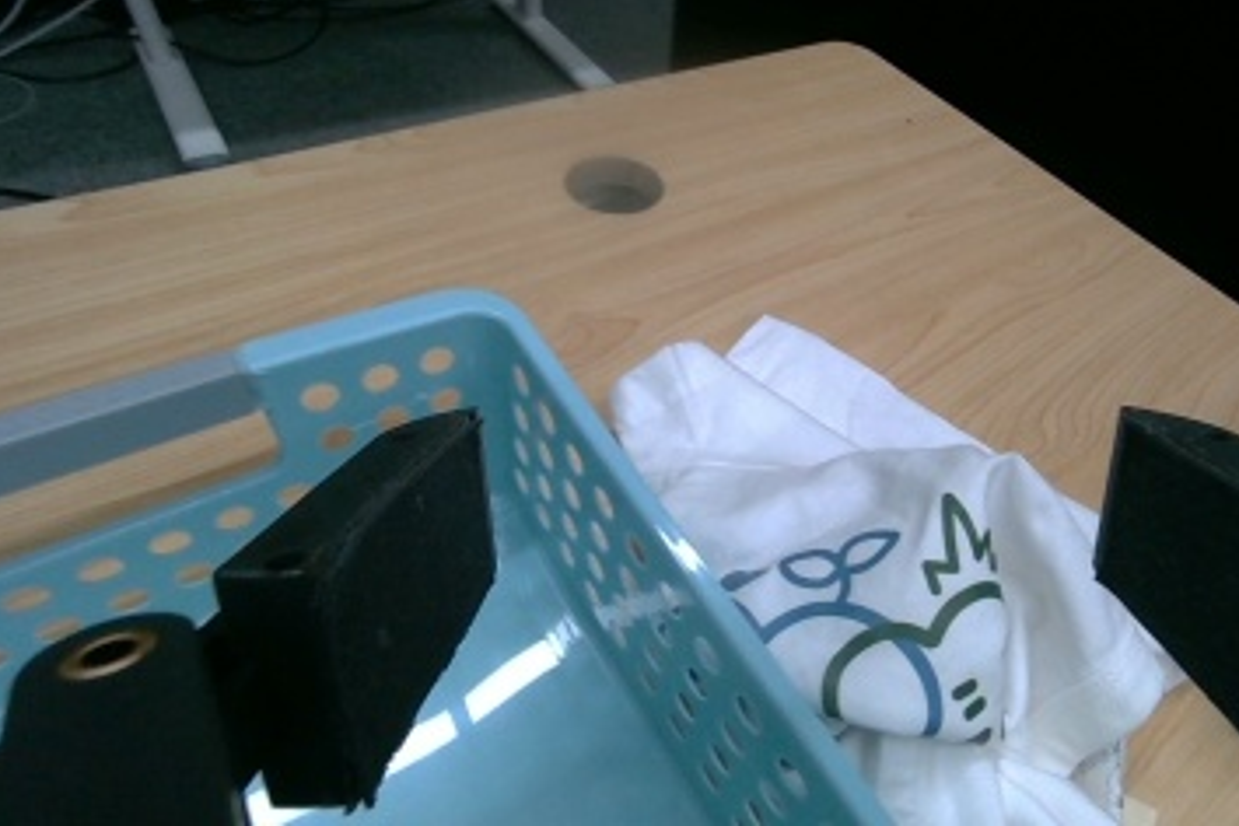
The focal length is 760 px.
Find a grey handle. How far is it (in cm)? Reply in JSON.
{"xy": [68, 432], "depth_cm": 16.1}
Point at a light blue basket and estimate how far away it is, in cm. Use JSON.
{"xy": [614, 712], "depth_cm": 21.9}
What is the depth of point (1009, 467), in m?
0.201
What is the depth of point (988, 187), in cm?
43.9
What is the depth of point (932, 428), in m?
0.307
